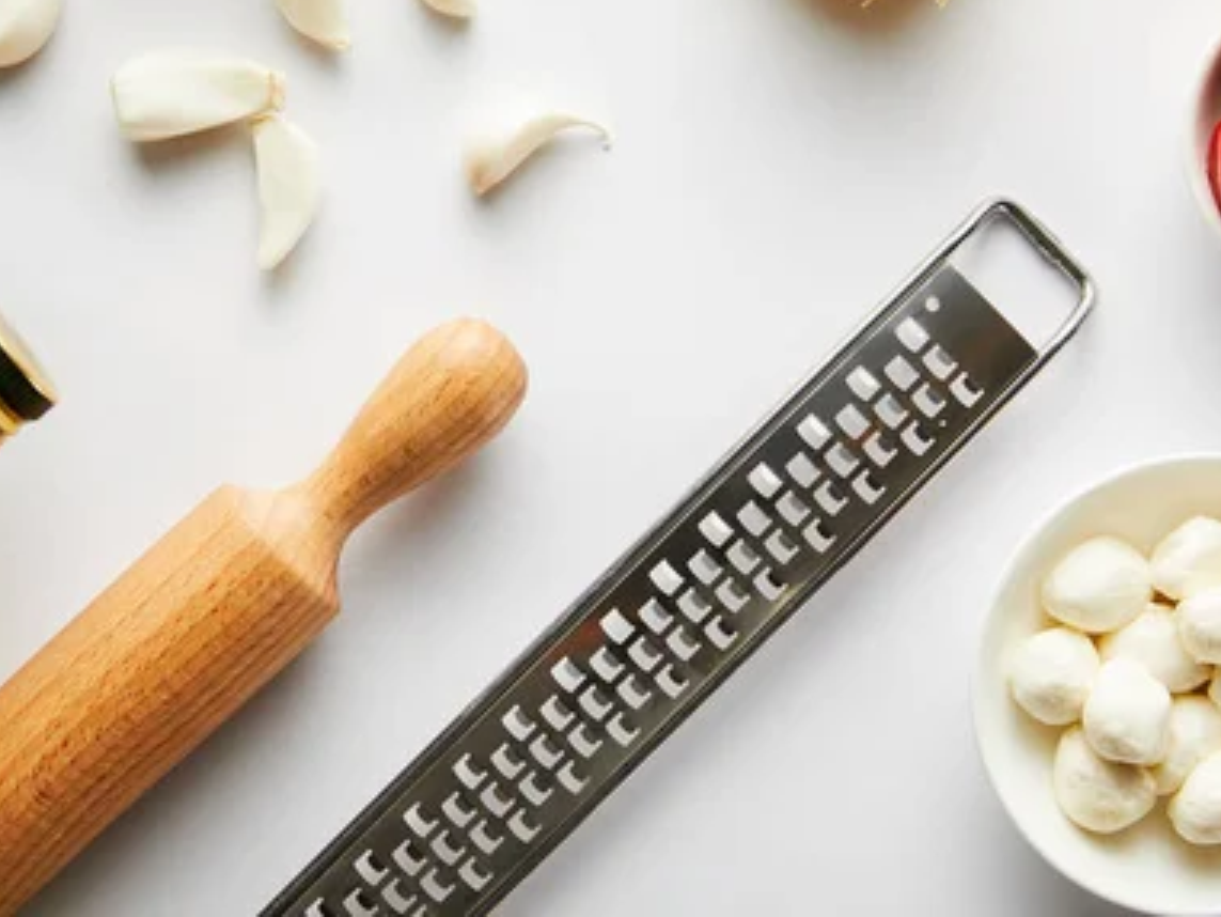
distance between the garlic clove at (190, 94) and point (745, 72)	12 cm
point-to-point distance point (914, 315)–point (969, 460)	4 cm
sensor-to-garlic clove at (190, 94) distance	66 cm
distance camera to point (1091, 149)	67 cm
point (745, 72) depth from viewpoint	67 cm
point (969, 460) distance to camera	67 cm
